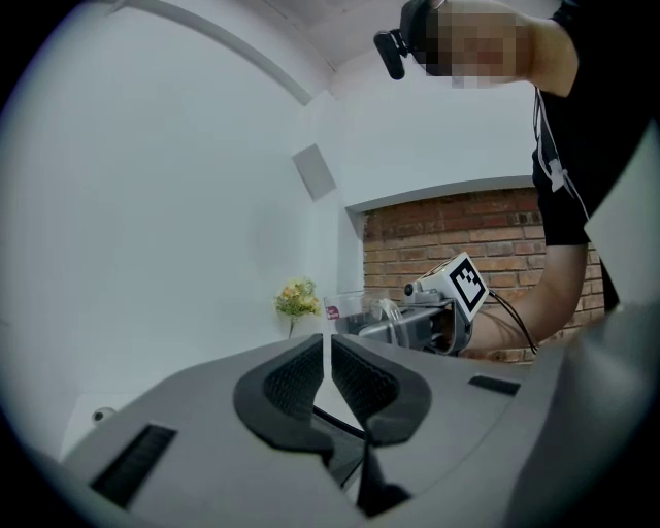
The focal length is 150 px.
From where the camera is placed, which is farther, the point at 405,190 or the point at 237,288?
the point at 405,190

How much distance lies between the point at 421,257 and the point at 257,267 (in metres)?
0.619

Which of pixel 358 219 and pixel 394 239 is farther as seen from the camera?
pixel 358 219

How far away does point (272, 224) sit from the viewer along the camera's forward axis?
53.4 cm

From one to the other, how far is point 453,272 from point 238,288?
0.504 metres

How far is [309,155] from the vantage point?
56.5 centimetres

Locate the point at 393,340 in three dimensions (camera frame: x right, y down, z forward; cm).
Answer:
(5.5, 6.8, 12.1)

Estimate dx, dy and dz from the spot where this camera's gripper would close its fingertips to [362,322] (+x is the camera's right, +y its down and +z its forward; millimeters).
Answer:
(23, 3, 30)

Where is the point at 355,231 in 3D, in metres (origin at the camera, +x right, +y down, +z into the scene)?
(0.119, -0.146, 0.705)

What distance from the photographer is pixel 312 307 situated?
0.475 m

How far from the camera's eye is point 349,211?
2.214ft

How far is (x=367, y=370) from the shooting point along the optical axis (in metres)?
0.070

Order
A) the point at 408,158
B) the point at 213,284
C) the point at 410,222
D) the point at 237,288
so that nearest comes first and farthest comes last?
1. the point at 213,284
2. the point at 237,288
3. the point at 408,158
4. the point at 410,222

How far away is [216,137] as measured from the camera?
345mm

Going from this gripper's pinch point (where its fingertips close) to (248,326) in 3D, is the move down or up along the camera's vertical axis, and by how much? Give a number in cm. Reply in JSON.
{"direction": "down", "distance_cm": 14.8}

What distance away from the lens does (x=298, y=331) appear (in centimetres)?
54.2

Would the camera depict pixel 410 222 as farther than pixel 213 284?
Yes

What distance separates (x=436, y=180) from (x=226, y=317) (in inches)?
31.95

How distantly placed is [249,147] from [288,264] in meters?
0.456

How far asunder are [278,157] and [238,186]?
9.35 inches

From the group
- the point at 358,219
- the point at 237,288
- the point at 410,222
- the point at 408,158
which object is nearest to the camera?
the point at 237,288

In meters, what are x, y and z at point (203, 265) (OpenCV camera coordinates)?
(-0.337, 0.007, 0.351)

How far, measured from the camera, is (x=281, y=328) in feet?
1.735

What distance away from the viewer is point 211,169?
0.354 m

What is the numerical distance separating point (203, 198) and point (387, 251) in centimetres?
70.0

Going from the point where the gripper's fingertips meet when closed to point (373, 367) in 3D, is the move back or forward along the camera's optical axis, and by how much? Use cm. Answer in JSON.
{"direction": "back", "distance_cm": 4.3}

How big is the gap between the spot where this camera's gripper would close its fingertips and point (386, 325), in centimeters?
4.3
